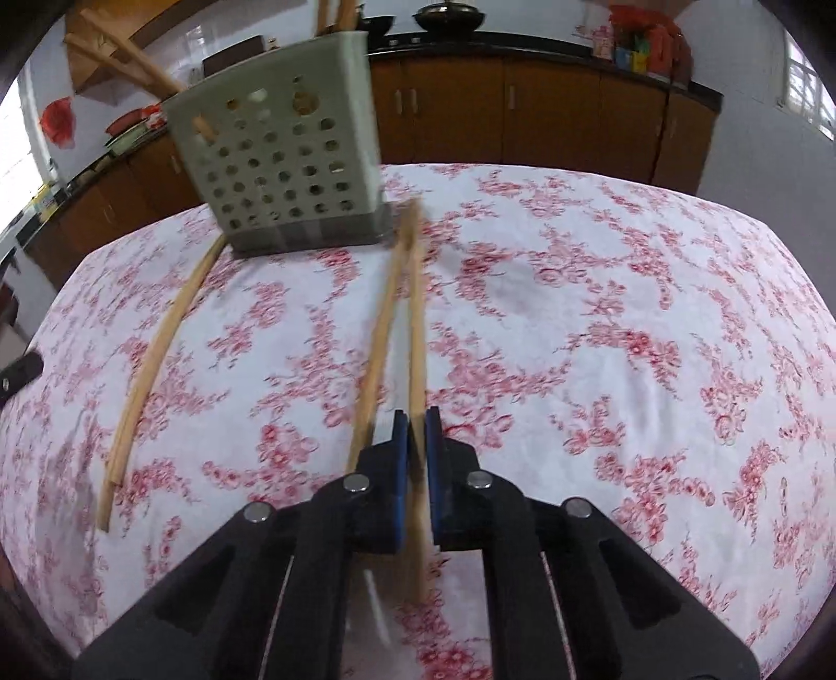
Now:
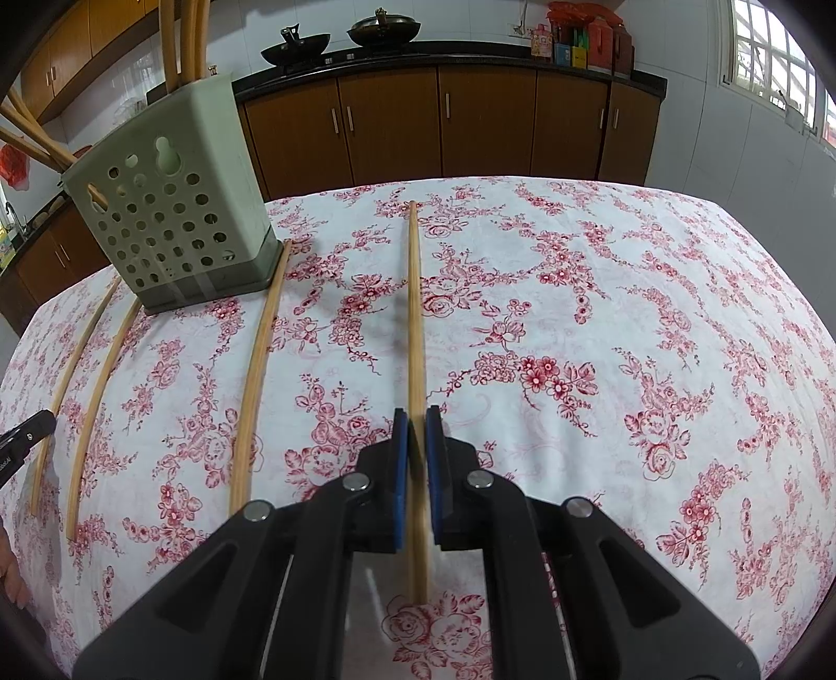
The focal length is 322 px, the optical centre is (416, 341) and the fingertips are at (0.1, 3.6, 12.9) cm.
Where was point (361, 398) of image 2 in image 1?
[495, 348]
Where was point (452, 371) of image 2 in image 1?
[571, 333]
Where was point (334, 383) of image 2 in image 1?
[467, 333]
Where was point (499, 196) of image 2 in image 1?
[586, 190]
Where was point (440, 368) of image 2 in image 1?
[561, 329]
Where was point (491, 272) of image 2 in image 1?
[591, 255]
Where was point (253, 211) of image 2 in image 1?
[374, 167]
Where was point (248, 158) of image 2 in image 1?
[372, 116]
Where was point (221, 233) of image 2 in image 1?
[344, 182]
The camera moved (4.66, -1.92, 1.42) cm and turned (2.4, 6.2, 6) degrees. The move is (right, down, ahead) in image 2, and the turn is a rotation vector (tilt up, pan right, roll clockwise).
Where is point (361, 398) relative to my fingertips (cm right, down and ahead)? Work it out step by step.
Same point in image 1: (495, 348)
Lens distortion: small
Without the rotation = (495, 348) rotated by (-2.4, -6.2, -6) degrees = (460, 355)
Shift in x = 460 - 361 = 99 px
Pixels from centre = 460 - 416 = 44 px
Depth = (focal length * move right - pixels from centre * move ahead) / shift = (322 * 4.66 - 44 * 1.42) / 99 = (1500.52 - 62.48) / 99 = 1438.04 / 99 = 14.5 cm
Right of the camera = (x - centre x) * depth / focal length = (361 - 416) * 14.5 / 322 = -2.5 cm
Down from the camera = (y - centre y) * depth / focal length = (398 - 341) * 14.5 / 322 = 2.6 cm
Offset = (right, down, depth) - fingertips = (-2.5, 2.6, 14.5) - (0.1, 3.6, 12.9) = (-2.6, -1.0, 1.6) cm
Would closing now pinch that exact spot? no
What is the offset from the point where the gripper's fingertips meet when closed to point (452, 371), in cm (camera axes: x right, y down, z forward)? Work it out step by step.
Same point in image 1: (571, 333)
Lens distortion: too large to triangulate
Depth by eye ~ 14.9 cm
Right of the camera = (x - centre x) * depth / focal length = (452 - 416) * 14.9 / 322 = 1.7 cm
Down from the camera = (y - centre y) * depth / focal length = (371 - 341) * 14.9 / 322 = 1.4 cm
Offset = (right, down, depth) - fingertips = (1.7, 1.4, 14.9) - (0.1, 3.6, 12.9) = (1.6, -2.2, 2.0) cm
Would closing now pinch that exact spot? no
